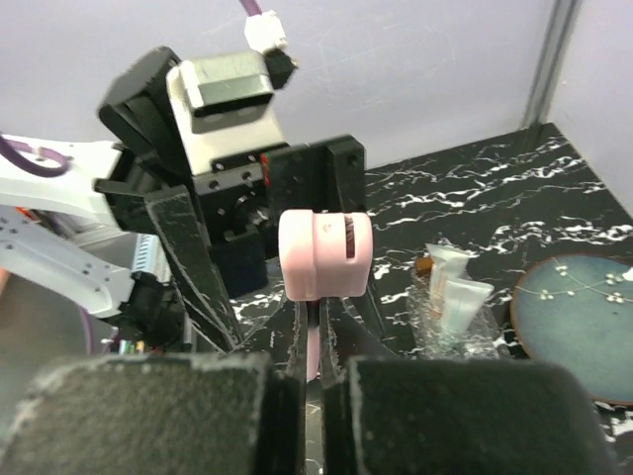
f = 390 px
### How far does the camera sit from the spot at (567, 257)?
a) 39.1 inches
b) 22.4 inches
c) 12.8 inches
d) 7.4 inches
b)

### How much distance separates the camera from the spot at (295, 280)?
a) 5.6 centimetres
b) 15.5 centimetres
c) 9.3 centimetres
c)

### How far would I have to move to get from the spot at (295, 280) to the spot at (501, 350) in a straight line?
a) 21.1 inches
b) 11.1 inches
a)

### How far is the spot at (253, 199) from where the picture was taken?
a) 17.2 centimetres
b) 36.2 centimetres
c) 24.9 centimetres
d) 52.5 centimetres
c)

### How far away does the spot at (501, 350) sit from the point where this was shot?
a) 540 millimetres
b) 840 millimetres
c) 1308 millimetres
a)

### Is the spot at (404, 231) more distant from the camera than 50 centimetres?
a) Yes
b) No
a)

